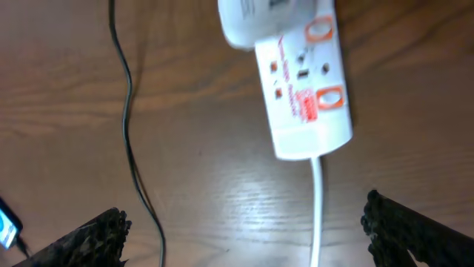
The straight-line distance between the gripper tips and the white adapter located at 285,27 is 13.3 cm.
